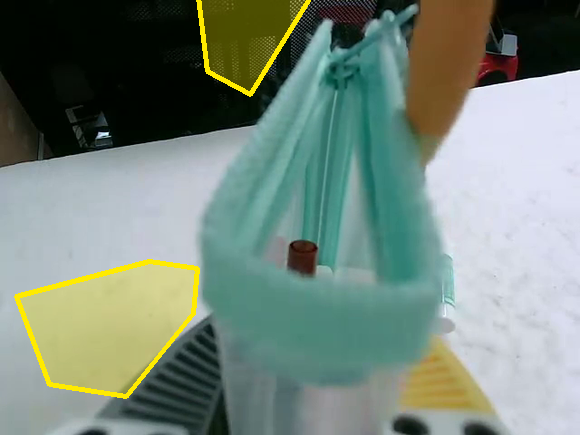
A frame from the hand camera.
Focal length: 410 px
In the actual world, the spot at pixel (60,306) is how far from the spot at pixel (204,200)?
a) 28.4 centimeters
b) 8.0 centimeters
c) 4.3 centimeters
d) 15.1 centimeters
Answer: d
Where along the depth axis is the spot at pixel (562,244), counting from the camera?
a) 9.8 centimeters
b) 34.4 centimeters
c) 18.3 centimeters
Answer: b
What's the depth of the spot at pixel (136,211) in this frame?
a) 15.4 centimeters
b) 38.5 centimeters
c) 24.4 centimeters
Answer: b
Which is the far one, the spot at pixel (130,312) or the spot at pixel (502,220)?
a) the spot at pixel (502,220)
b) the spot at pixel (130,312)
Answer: a
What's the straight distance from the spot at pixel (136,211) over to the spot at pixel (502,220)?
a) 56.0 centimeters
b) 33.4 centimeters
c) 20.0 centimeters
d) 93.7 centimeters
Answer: b
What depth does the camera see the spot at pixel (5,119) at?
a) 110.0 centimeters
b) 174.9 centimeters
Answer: a
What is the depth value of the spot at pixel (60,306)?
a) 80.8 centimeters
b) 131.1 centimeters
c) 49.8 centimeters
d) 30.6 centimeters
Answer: d
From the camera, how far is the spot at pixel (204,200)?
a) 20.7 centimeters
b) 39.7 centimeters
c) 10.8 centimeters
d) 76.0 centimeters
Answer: b
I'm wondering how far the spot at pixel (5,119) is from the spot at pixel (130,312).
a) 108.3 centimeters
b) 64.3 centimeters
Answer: a
